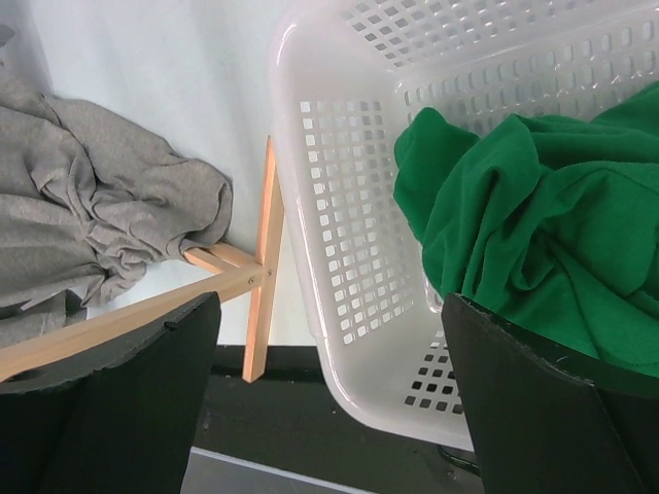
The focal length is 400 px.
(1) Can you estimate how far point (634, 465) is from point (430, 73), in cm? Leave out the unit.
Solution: 27.1
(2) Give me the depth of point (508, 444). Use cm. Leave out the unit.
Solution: 9.3
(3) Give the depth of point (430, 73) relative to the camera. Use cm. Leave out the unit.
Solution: 27.9
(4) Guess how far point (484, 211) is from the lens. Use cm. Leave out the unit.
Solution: 16.1
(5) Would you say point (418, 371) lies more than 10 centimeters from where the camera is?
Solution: Yes
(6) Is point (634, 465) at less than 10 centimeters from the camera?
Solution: Yes
